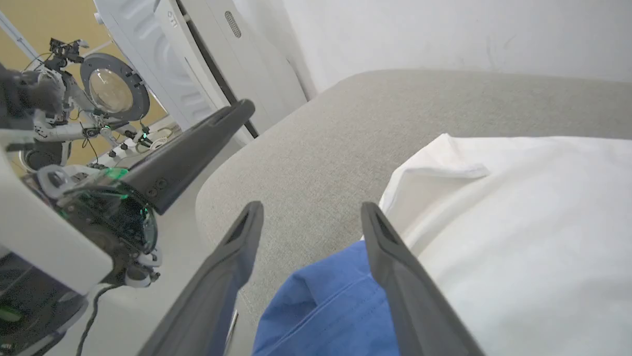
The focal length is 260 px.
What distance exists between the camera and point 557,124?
24.6 cm

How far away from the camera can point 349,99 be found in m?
0.466

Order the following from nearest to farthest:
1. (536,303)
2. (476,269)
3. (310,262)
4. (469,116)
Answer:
(536,303) < (476,269) < (310,262) < (469,116)

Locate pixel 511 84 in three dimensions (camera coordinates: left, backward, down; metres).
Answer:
(-0.257, -0.333, -0.124)

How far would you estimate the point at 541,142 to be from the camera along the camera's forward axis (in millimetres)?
231

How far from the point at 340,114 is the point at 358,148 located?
0.120m

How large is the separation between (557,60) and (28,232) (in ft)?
2.209

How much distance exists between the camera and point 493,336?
0.151 metres

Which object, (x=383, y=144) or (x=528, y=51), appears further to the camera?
(x=528, y=51)

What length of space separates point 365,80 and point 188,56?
72.6 centimetres

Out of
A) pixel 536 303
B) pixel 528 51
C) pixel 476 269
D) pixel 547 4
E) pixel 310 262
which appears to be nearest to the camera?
pixel 536 303

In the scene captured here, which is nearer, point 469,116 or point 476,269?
point 476,269

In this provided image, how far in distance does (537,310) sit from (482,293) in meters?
0.029

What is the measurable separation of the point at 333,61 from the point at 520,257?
34.41 inches

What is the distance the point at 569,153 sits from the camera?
21.3 cm

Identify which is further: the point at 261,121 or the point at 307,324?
the point at 261,121

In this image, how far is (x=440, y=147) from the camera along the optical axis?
0.264 m

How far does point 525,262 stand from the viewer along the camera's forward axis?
16.8cm

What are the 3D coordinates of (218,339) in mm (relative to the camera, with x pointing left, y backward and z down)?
(25, -64, 41)

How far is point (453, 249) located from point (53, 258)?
231 millimetres

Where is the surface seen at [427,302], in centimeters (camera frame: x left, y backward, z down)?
(-2.8, -6.5, 3.1)

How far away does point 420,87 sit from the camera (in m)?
0.405

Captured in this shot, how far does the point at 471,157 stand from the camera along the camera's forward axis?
0.248 m
